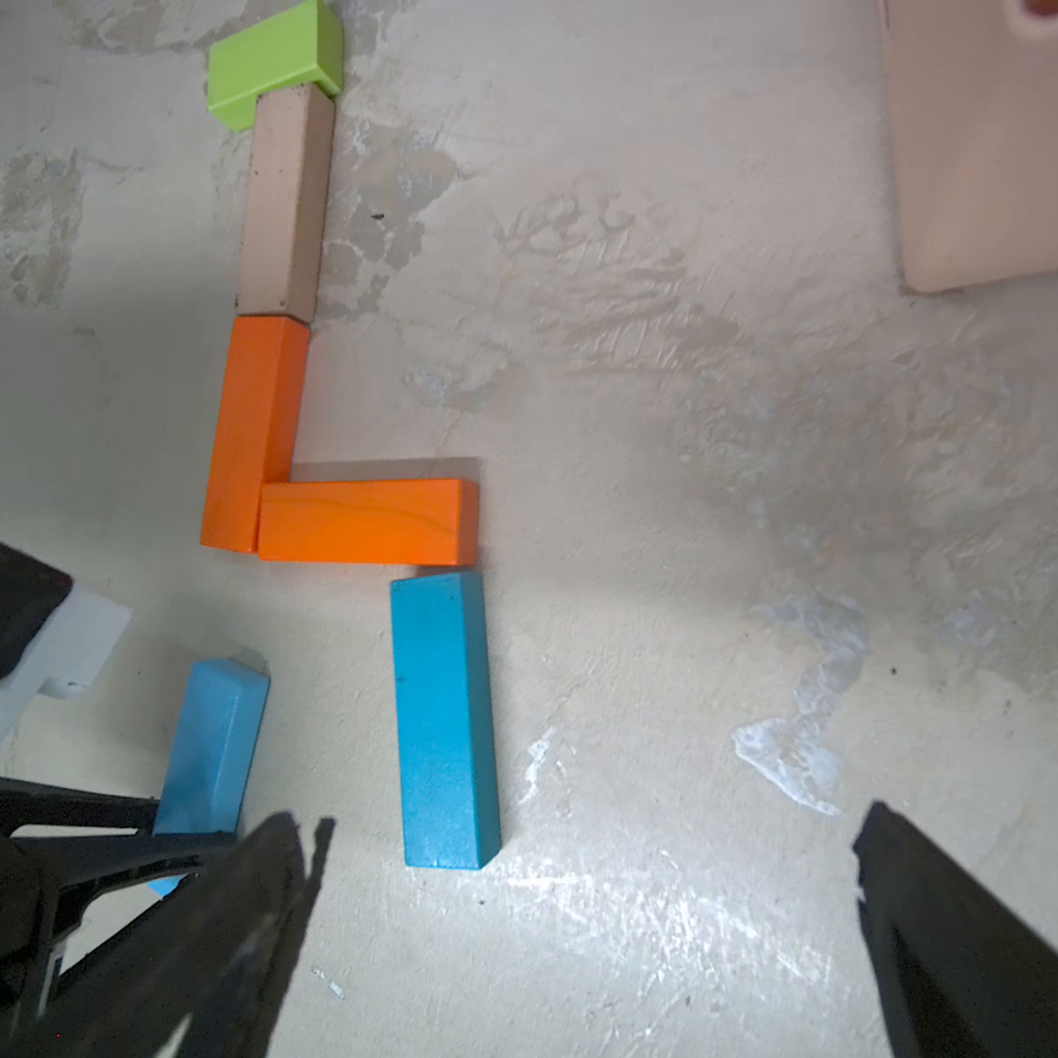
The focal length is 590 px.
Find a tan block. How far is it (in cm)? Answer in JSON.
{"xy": [294, 112], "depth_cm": 24.8}
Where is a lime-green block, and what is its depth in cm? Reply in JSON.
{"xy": [288, 49], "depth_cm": 25.1}
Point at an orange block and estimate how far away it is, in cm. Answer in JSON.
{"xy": [271, 339], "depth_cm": 24.1}
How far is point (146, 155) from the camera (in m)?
0.301
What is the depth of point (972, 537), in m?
0.165
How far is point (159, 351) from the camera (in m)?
0.286
